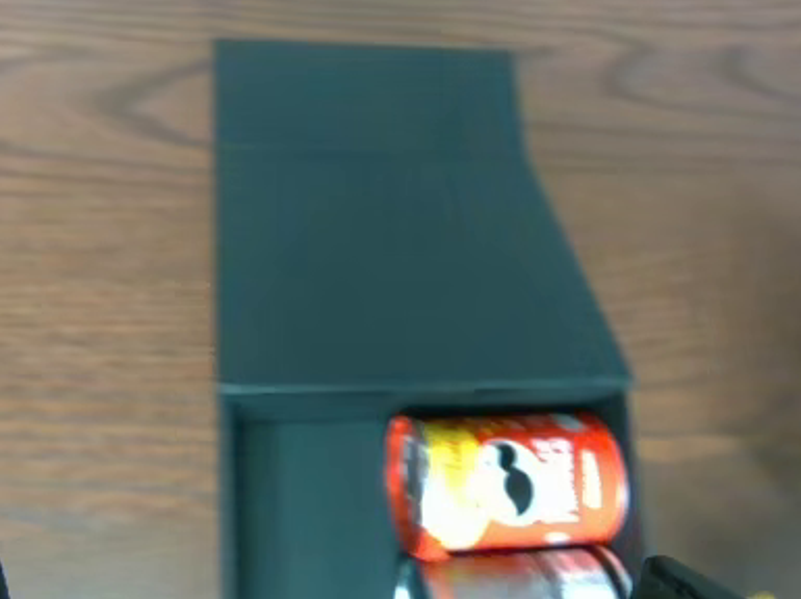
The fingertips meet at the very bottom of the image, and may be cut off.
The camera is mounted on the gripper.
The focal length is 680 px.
Do you know how far the fingertips are from the can at x=504, y=483, in mm? Tell me briefly.
Answer:
242 millimetres away.
